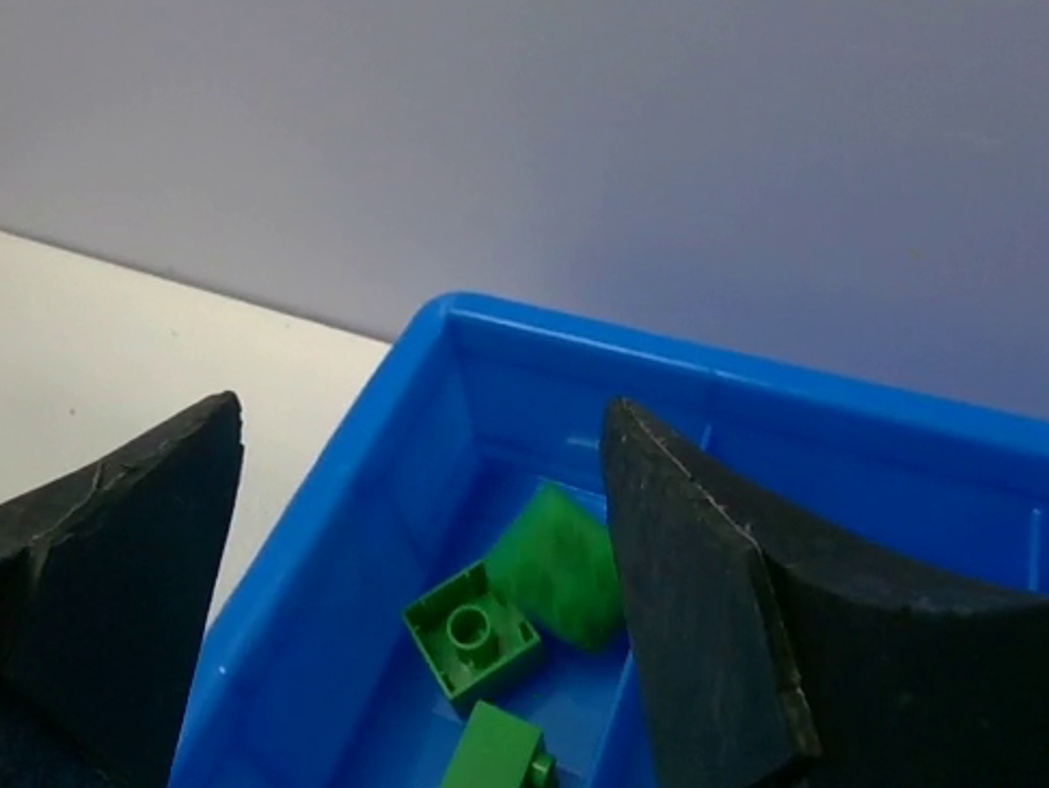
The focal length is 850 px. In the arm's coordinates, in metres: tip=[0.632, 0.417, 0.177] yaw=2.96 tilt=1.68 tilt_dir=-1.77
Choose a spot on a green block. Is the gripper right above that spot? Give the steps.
Green block: pixel (499, 776)
Going straight down, the gripper lands at: (509, 725)
Error right in the image ≈ -0.001 m
Error up in the image ≈ -0.022 m
Image right, in the arm's axes = (cos(yaw), sin(yaw)) = (cos(2.96), sin(2.96)) = (-0.984, 0.181)
Image up, in the arm's axes = (-sin(yaw), cos(yaw)) = (-0.181, -0.984)
Move = error right × image right + error up × image up = -0.001 × (-0.984, 0.181) + (-0.022) × (-0.181, -0.984) = (0.005, 0.021) m
Goal = tip + move = (0.632, 0.417) + (0.005, 0.021) = (0.637, 0.438) m
Length of the move = √(0.005² + 0.021²) = 0.022 m
Lined up (within 0.02 m)? 0.022 ≥ 0.02, so no
